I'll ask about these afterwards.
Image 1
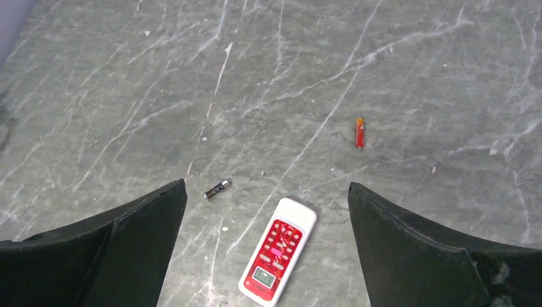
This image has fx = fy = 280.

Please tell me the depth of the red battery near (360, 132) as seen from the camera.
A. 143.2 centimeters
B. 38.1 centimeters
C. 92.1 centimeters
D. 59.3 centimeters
B
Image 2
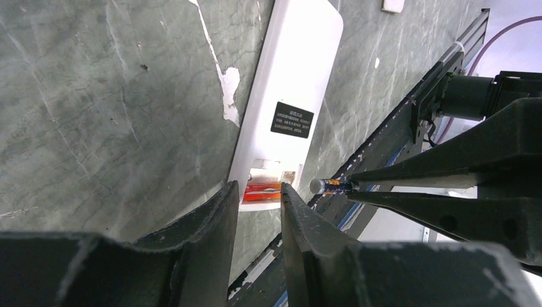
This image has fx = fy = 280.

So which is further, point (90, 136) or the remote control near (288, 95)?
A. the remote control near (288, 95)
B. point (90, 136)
A
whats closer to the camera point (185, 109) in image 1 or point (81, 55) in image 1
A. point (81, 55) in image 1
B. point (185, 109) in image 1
B
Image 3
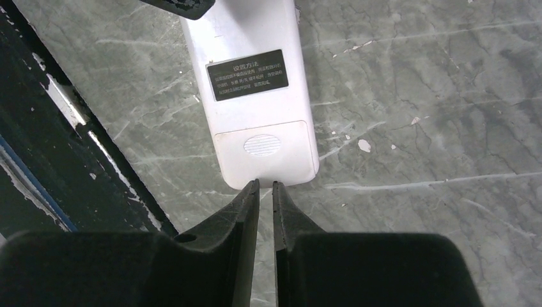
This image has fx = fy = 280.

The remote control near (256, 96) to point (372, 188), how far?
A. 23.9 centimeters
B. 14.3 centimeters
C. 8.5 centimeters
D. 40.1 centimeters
C
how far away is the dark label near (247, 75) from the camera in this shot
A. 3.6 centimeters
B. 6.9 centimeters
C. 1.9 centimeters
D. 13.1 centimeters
D
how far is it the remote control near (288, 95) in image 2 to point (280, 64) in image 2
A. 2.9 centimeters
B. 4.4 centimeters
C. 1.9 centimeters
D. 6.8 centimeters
C
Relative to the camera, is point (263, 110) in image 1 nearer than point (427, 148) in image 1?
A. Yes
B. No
B
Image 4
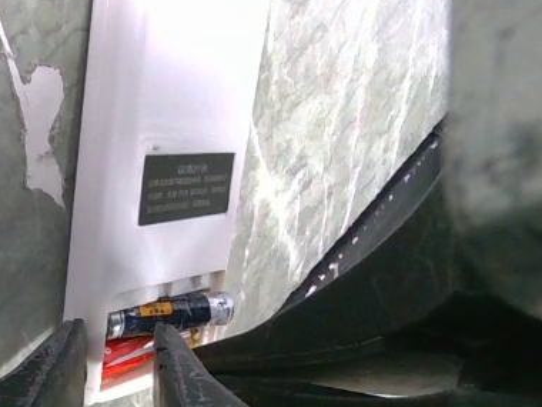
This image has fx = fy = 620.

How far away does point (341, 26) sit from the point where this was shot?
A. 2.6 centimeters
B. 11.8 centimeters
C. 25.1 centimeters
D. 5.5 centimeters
C
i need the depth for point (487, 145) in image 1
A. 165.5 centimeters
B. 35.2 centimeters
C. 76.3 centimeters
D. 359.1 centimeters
B
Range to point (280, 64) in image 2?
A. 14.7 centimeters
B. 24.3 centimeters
A
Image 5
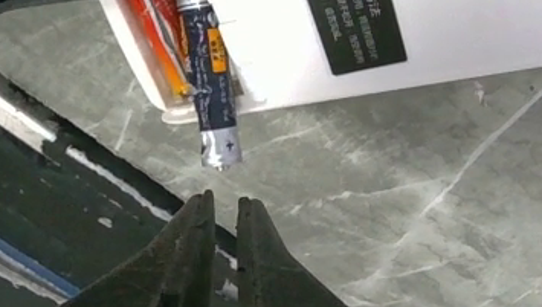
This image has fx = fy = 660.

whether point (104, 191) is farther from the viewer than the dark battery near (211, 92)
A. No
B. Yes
B
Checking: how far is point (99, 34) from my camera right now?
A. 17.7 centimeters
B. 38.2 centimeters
A
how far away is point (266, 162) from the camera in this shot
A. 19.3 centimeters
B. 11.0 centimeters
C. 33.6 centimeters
A
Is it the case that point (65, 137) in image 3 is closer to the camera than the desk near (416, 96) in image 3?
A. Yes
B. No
B
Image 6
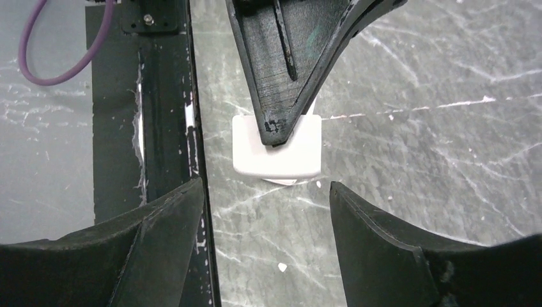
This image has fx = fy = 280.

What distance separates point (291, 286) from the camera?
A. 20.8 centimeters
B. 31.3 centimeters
B
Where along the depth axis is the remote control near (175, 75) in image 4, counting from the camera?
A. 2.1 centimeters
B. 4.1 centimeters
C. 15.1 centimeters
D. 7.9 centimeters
C
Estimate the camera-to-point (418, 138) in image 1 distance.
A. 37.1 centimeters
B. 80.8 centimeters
A
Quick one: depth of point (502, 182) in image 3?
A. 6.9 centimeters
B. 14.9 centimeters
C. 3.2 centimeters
B
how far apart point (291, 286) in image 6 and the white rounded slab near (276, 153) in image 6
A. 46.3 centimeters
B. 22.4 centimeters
B
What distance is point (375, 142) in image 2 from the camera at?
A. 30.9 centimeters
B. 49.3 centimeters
A
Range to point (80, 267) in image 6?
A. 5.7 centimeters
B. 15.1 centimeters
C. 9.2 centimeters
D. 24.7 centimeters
A
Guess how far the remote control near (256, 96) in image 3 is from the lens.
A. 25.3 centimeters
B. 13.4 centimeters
B
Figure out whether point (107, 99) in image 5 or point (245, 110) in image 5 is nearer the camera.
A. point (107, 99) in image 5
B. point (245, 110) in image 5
B
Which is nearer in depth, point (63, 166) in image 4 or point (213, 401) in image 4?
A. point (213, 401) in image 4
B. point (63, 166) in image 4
A
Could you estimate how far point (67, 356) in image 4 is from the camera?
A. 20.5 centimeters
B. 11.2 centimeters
B
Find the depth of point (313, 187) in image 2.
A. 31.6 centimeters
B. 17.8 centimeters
B
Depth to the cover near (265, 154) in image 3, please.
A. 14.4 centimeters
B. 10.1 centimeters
A
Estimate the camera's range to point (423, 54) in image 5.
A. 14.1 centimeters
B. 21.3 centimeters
A
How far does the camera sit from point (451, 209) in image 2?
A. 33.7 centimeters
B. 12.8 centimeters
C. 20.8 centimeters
B
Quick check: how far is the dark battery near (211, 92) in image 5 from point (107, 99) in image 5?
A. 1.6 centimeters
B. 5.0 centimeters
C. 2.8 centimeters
B
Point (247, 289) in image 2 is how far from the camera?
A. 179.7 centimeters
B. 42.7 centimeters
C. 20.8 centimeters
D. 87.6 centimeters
C
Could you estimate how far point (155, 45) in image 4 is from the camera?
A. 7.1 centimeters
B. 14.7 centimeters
B
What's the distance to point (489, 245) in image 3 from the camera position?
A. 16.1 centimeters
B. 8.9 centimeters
A
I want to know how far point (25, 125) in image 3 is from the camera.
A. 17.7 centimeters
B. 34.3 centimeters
A
